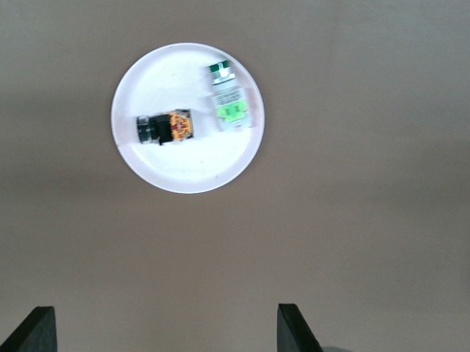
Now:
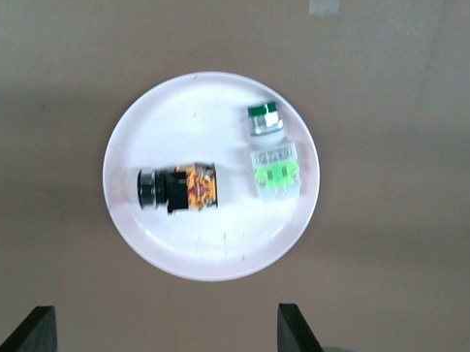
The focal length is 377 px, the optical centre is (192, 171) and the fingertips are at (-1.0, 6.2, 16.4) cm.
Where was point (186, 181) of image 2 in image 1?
[170, 120]
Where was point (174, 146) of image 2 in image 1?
[161, 99]
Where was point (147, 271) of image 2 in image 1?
[148, 191]
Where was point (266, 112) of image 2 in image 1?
[220, 67]
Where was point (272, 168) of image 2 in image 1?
[229, 106]
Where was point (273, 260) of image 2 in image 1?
[236, 175]
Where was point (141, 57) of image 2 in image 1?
[132, 36]
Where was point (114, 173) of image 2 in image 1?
[120, 120]
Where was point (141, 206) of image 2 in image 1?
[140, 141]
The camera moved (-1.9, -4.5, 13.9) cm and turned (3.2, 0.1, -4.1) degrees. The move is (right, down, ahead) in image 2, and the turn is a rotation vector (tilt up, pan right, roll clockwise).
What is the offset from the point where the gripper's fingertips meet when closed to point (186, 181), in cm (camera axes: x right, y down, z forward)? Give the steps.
In image 1: (170, 120)
Lens distortion: small
Corrected for the turn = (170, 120) rotated by (-3.2, -0.1, 4.1) degrees = (172, 140)
Parallax in y = 140 - 181 = -41 px
Pixels from centre = 140 - 171 = -31 px
Depth = (focal length * move down - pixels from centre * move ahead) / parallax = (377 * (-4.5) - (-31) * 13.9) / (-41) = (-1696.5 - (-430.9)) / (-41) = -1265.6 / (-41) = 30.9 cm
Right of the camera = (x - centre x) * depth / focal length = (186 - 192) * 30.9 / 377 = -0.5 cm
Down from the camera = (y - centre y) * depth / focal length = (181 - 171) * 30.9 / 377 = 0.8 cm
From the fingertips = (right, down, depth) - fingertips = (-0.5, 0.8, 30.9) - (-1.0, 6.2, 16.4) = (0.5, -5.4, 14.5) cm
Would the fingertips close on that exact spot? no
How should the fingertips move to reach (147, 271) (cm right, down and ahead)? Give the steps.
In image 1: (148, 191)
Lens distortion: small
Corrected for the turn = (148, 191) rotated by (-3.2, -0.1, 4.1) degrees = (145, 209)
Parallax in y = 209 - 271 = -62 px
Pixels from centre = 209 - 171 = 38 px
Depth = (focal length * move down - pixels from centre * move ahead) / parallax = (377 * (-4.5) - 38 * 13.9) / (-62) = (-1696.5 - 528.2) / (-62) = -2224.7 / (-62) = 35.9 cm
Right of the camera = (x - centre x) * depth / focal length = (147 - 192) * 35.9 / 377 = -4.3 cm
Down from the camera = (y - centre y) * depth / focal length = (271 - 171) * 35.9 / 377 = 9.5 cm
From the fingertips = (right, down, depth) - fingertips = (-4.3, 9.5, 35.9) - (-1.0, 6.2, 16.4) = (-3.3, 3.3, 19.5) cm
Would the fingertips close on that exact spot? no
